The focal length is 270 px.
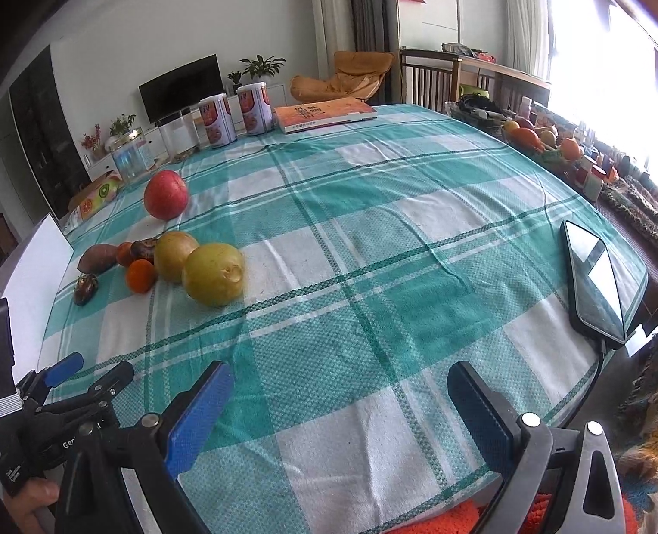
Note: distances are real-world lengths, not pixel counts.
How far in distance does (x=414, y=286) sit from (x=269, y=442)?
151mm

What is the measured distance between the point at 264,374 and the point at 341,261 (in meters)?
0.11

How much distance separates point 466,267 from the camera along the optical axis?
0.669 ft

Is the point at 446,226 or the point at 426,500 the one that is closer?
the point at 426,500

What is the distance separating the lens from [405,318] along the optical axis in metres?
0.18

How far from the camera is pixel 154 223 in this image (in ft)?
1.06

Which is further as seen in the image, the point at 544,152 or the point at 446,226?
the point at 544,152

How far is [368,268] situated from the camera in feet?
0.71

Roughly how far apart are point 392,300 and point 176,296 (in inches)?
7.54

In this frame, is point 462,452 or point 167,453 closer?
point 167,453

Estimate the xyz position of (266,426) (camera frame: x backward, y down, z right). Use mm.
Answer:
(-136, 95, -39)

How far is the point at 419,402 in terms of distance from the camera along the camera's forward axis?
13.7cm

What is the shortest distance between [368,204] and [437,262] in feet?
0.35

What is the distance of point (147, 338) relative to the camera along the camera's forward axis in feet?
0.61

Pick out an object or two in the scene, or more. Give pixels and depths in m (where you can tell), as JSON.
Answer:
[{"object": "fruit basket", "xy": [536, 143], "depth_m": 0.457}, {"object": "phone", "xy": [594, 281]}, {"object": "fruit group", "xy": [212, 274], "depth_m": 0.179}]

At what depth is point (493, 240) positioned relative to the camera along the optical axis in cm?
22.4

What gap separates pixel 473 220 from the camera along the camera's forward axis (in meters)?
0.25

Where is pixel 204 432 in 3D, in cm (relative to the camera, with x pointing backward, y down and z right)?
(-7.6, 5.9, -4.7)
